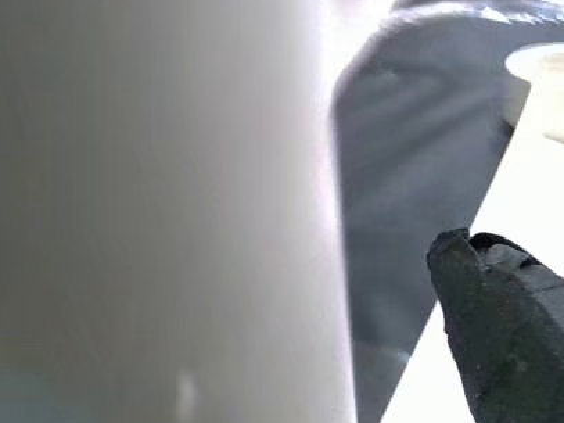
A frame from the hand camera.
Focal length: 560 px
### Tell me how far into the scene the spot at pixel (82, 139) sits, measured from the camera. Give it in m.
About 0.047 metres

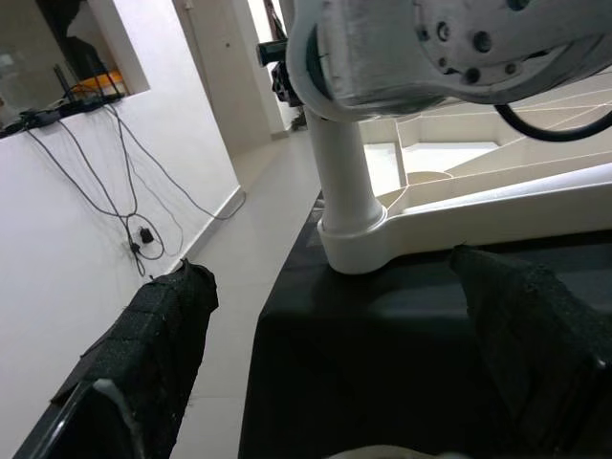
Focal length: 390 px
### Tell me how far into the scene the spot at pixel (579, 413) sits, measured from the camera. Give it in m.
About 0.062 metres

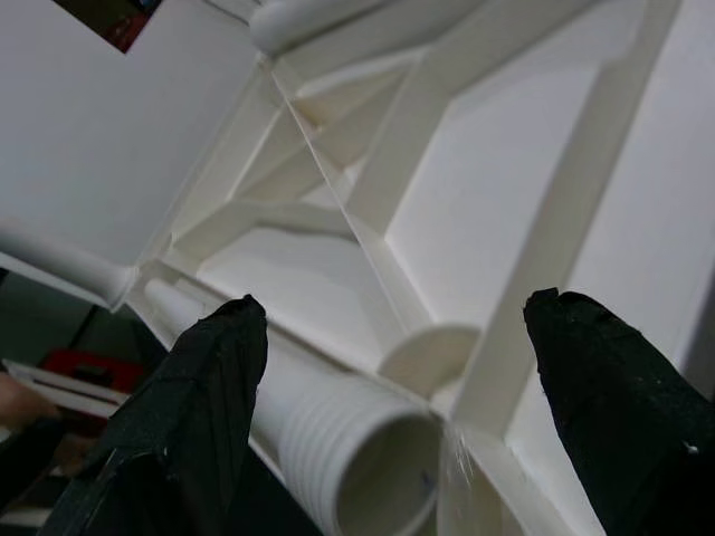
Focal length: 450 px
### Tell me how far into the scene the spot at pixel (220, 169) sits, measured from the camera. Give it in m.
About 0.528 metres

